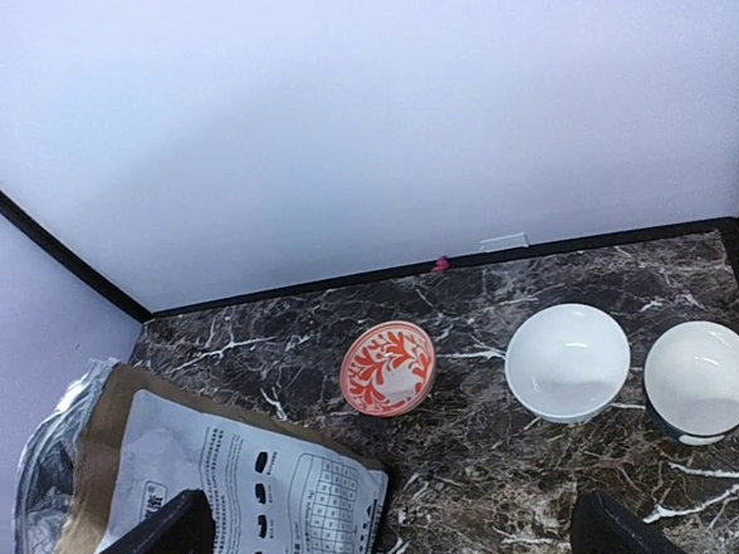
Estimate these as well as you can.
the white bowl at (568, 357) L/R: Right
axial distance tip to the white bowl at (568, 357): 28 cm
Euclidean distance to the red patterned bowl at (390, 364) from fingertips: 42 cm
